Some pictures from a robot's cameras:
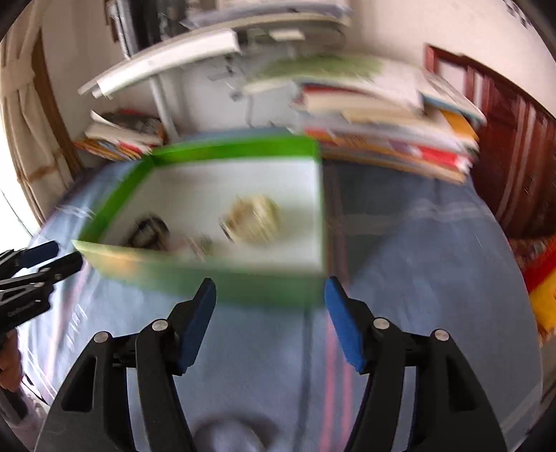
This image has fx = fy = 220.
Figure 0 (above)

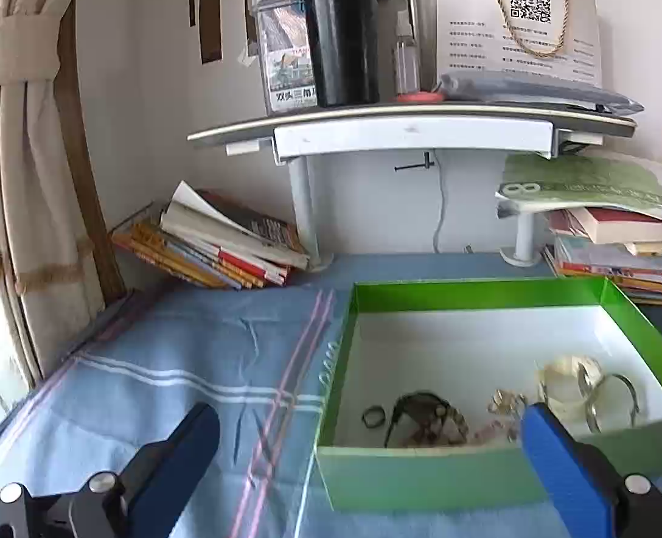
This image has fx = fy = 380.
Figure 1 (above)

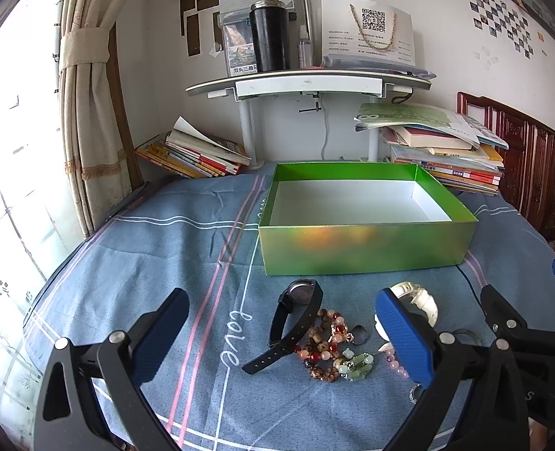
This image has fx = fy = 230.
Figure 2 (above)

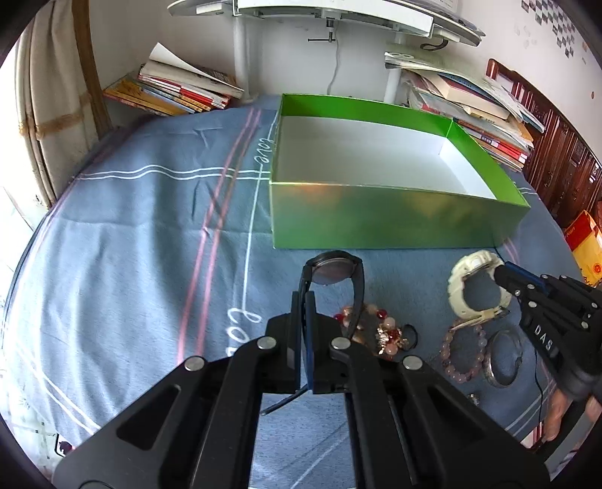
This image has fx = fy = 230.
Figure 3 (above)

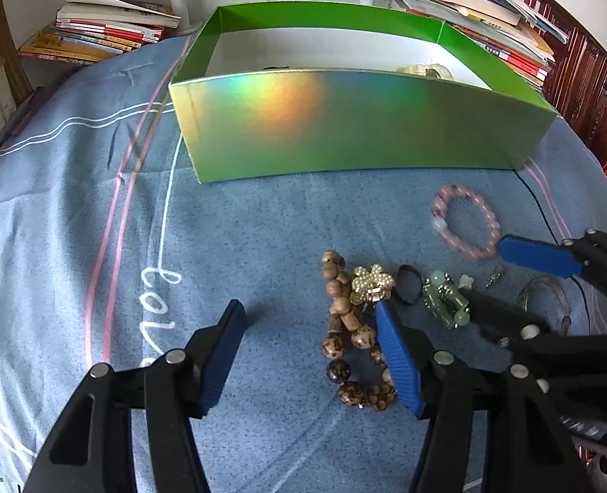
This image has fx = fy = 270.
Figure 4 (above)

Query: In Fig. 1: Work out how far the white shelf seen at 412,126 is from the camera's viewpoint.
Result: 11.6 inches.
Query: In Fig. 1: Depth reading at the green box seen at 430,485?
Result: 7.5 inches.
